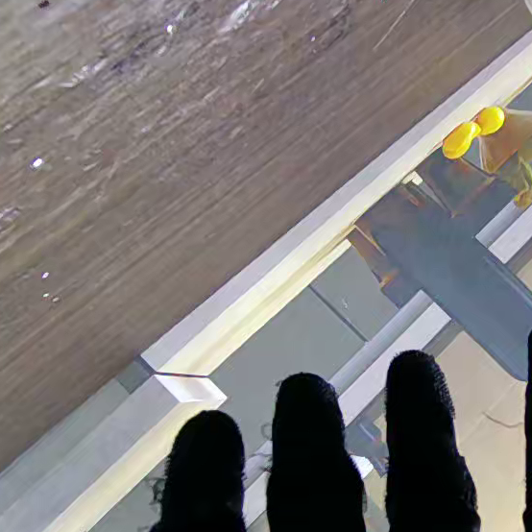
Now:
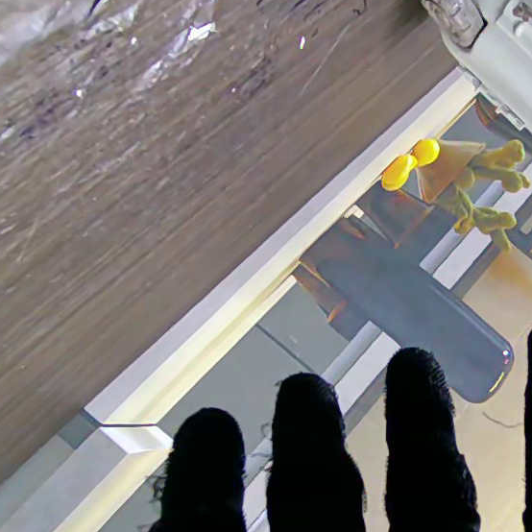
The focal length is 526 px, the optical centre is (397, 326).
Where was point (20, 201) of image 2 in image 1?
[104, 138]
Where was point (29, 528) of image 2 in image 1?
[84, 465]
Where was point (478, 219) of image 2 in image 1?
out of view
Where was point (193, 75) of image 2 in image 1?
[277, 19]
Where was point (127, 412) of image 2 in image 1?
[180, 362]
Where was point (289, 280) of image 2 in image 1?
[344, 244]
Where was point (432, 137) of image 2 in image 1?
[498, 105]
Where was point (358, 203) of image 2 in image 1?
[418, 169]
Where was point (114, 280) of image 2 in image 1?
[179, 230]
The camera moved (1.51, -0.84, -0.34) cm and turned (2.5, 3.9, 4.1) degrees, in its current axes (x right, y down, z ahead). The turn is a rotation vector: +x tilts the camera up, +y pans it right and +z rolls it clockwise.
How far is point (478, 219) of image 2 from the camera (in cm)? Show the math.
Same point in image 1: out of view, so can't triangulate
Estimated depth ≈ 61.2 cm
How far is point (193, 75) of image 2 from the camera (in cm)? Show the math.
Same point in image 1: (277, 19)
Lens distortion: small
Without the rotation = (277, 19) rotated by (-2.5, -3.9, -4.1) degrees = (221, 54)
Shift in x = 221 - 193 = 28 px
Pixels from centre = 221 - 397 = -176 px
Depth = (focal length · move right - pixels from centre · move ahead) / shift = (526 · 1.51 - (-176) · (-0.34)) / 28 = (794.26 - 59.84) / 28 = 734.42 / 28 = 26.2 cm
